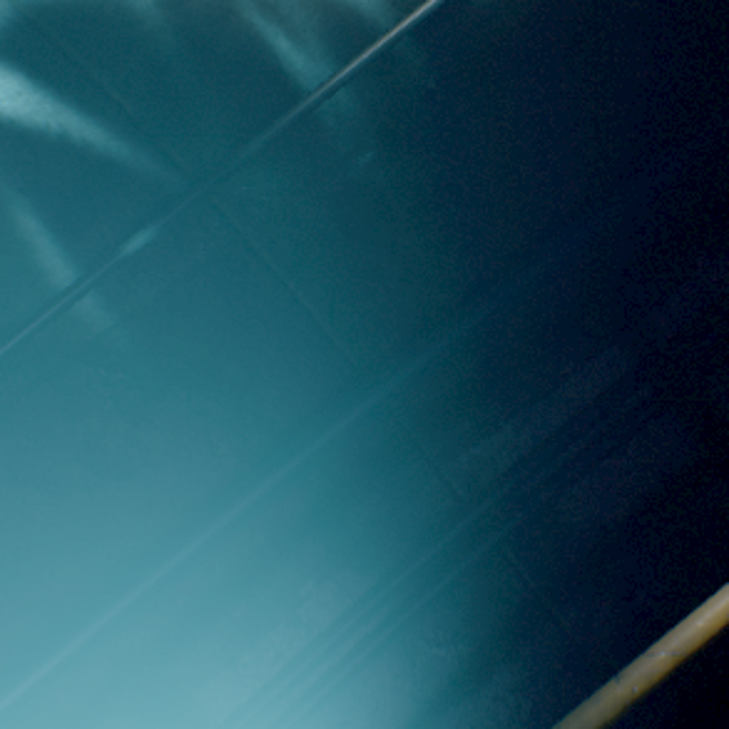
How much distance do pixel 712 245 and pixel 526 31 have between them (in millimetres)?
904

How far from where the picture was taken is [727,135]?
2.19m

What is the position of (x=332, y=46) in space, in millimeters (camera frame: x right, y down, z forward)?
(-97, -920, 2222)

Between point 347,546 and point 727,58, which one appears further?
point 347,546

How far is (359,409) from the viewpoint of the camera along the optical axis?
2.43 metres

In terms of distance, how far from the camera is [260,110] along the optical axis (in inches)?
90.3

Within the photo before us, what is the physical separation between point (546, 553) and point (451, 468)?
0.41 m

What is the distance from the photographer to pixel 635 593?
2659 mm

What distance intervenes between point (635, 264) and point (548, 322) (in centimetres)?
33

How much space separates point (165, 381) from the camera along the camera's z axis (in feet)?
8.21

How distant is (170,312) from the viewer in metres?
2.46

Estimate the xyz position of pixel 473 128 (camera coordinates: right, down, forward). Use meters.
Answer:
(0.33, -0.72, 2.33)

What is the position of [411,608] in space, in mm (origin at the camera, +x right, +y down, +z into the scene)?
(165, 696, 2573)

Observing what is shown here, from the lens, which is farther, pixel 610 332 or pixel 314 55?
pixel 610 332

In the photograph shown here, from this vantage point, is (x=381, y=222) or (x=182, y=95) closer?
(x=182, y=95)

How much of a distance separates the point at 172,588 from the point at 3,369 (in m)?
0.76

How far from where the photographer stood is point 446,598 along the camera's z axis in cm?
267

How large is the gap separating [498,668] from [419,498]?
0.58 metres

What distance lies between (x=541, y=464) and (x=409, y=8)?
1441mm

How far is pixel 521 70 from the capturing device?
227 centimetres

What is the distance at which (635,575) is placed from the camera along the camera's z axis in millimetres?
2646
